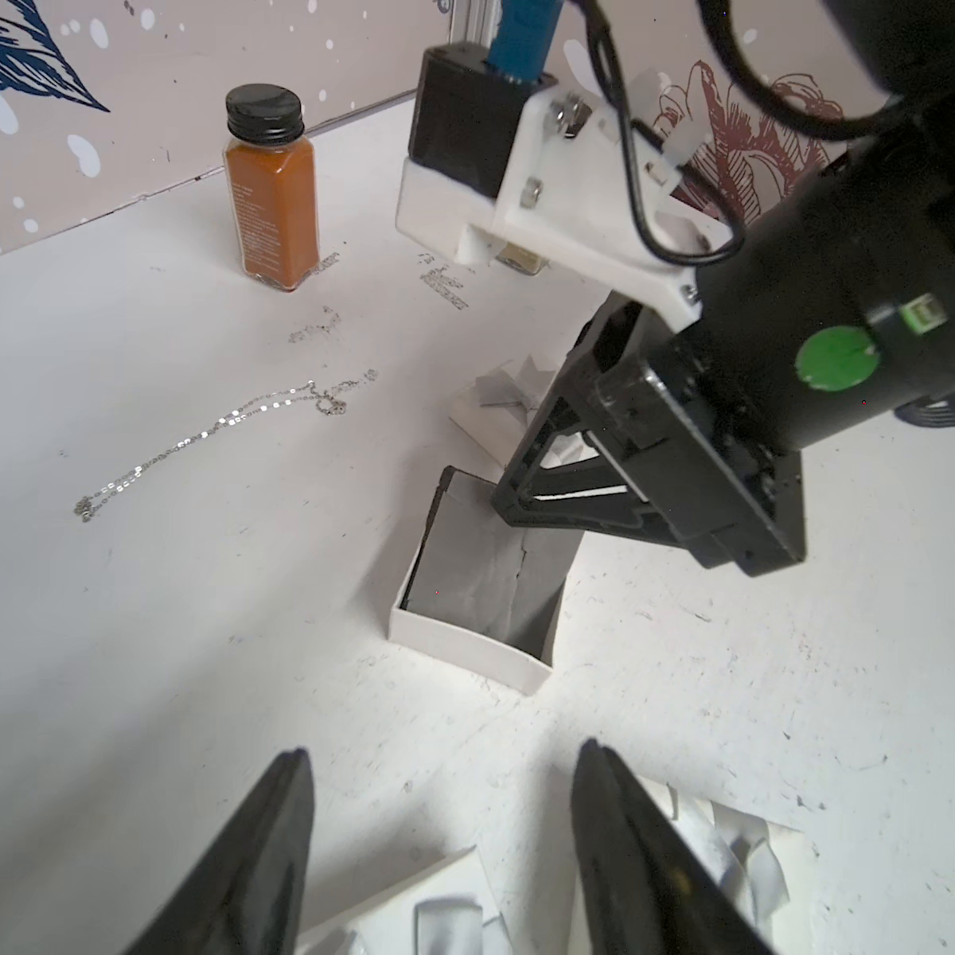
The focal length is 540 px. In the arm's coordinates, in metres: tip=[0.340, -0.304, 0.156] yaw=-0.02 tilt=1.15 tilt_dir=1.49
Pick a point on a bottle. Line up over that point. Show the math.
Bottle: at (267, 157)
Where the gripper would land: (396, 855)
Gap right in the image ≈ -0.096 m
Gap up in the image ≈ 0.307 m
Image right, in the arm's axes = (cos(yaw), sin(yaw)) = (cos(-0.02), sin(-0.02)) = (1.000, -0.020)
Image up, in the arm's axes = (-sin(yaw), cos(yaw)) = (0.020, 1.000)
Move = gap right * image right + gap up * image up = -0.096 * (1.000, -0.020) + 0.307 * (0.020, 1.000) = (-0.090, 0.309) m
Goal = tip + move = (0.340, -0.304) + (-0.090, 0.309) = (0.250, 0.005) m
Distance to move = sqrt((-0.090)^2 + 0.309^2) = 0.322 m
Lined up before the move (within 0.02 m)? 0.322 >= 0.02, so no
